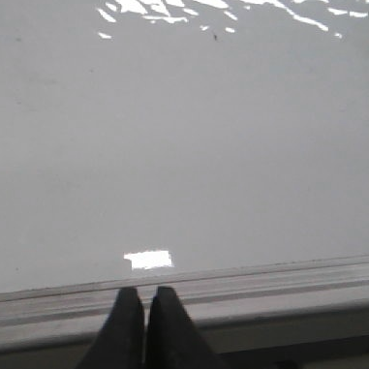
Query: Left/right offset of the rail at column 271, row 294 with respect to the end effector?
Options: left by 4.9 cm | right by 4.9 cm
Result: right by 4.9 cm
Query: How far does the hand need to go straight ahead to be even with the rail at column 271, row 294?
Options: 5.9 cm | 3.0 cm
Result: 5.9 cm
